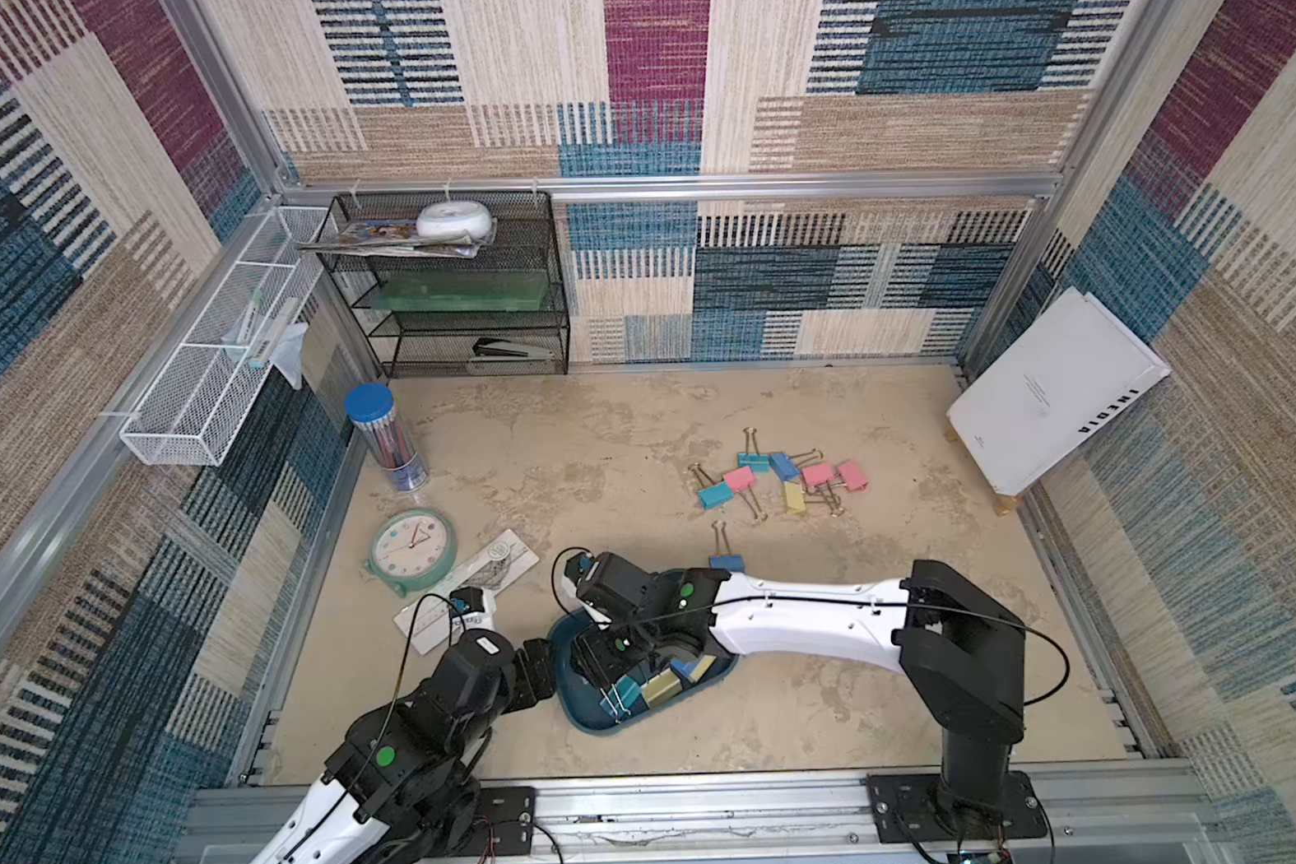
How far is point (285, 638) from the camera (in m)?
0.953
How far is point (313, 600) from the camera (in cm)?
94.4
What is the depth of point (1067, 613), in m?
0.930
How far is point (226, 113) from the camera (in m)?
0.839
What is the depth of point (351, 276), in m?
1.088
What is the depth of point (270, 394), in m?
0.940
